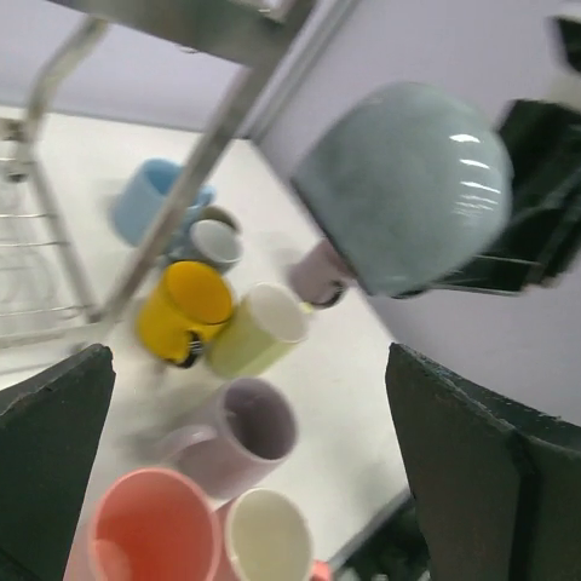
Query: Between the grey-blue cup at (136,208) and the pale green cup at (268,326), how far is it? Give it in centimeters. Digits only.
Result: 23.3
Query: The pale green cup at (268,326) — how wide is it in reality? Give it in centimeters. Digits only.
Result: 7.1
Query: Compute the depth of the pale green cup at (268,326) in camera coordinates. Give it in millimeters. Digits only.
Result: 507
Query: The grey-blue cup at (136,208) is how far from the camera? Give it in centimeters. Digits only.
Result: 59.6
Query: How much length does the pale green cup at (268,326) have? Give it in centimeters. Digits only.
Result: 12.8
